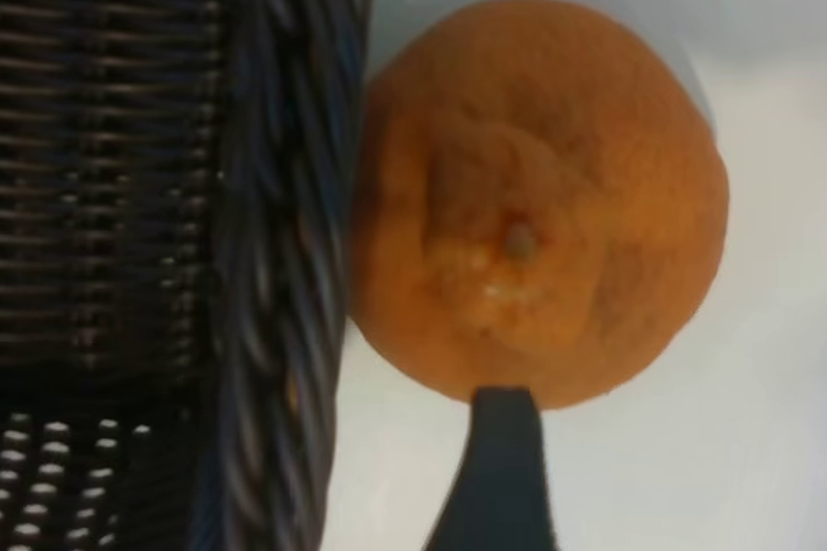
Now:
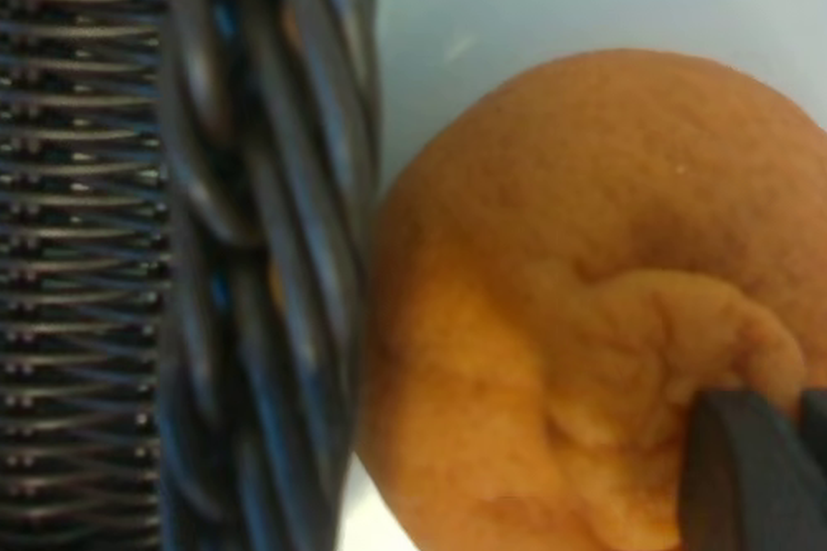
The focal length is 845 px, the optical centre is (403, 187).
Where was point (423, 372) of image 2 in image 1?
[392, 179]
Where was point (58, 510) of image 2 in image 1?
[109, 356]
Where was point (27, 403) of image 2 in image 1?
[88, 270]
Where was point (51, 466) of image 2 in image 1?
[106, 320]
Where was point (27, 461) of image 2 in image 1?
[86, 316]
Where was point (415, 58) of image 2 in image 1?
[383, 1]
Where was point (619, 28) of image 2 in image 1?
out of view
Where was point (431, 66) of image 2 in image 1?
[395, 7]
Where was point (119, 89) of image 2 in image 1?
[166, 28]
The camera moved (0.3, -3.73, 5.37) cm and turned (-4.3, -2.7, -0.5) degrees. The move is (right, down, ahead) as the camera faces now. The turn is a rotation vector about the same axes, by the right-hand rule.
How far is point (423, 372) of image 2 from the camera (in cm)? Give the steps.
Same point in image 1: (392, 179)
Lens distortion: small
Without the rotation = (392, 179) rotated by (4.3, 2.7, 0.5) degrees = (432, 115)
Parallax in y = 115 - 372 = -257 px
Pixels from centre = 115 - 187 = -72 px
Depth = (focal length × move down - pixels from centre × move ahead) / parallax = (845 × (-3.73) - (-72) × 5.37) / (-257) = (-3151.85 - (-386.64)) / (-257) = -2765.21 / (-257) = 10.8 cm
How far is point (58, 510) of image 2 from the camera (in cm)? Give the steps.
Same point in image 1: (109, 356)
Lens distortion: small
Without the rotation = (109, 356) rotated by (4.3, 2.7, 0.5) degrees = (155, 287)
Parallax in y = 287 - 510 = -223 px
Pixels from centre = 287 - 187 = 100 px
Depth = (focal length × move down - pixels from centre × move ahead) / parallax = (845 × (-3.73) - 100 × 5.37) / (-223) = (-3151.85 - 537) / (-223) = -3688.85 / (-223) = 16.5 cm
